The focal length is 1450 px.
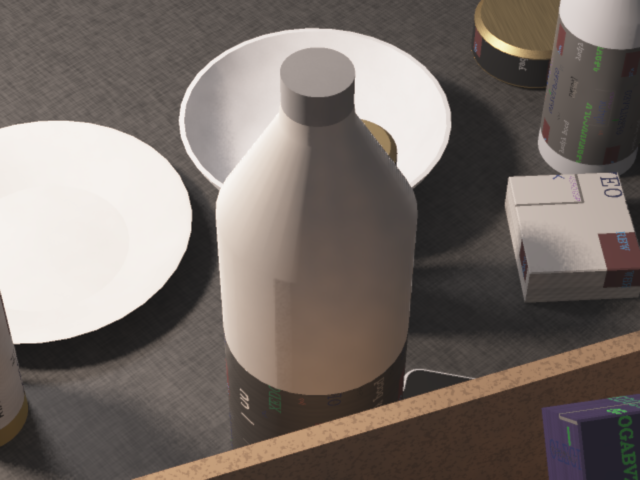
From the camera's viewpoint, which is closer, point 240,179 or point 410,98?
point 240,179

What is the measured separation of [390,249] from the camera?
2.008 ft

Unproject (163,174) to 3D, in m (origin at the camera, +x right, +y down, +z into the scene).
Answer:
(-0.102, -0.043, 0.944)

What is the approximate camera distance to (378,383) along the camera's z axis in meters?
0.673

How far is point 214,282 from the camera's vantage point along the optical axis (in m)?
0.911

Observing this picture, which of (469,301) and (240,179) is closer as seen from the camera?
(240,179)

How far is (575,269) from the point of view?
882mm

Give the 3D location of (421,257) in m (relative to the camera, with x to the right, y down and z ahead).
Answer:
(0.065, 0.011, 0.926)

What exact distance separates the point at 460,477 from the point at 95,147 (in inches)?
17.13

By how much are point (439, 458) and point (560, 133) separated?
40.1 cm

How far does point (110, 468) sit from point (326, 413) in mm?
195

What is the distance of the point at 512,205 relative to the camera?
927 millimetres

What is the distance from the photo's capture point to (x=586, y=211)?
3.000ft

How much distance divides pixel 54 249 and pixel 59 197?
0.151ft

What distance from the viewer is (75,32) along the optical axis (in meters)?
1.073

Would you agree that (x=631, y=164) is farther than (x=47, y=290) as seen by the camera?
Yes

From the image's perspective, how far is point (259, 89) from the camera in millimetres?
999

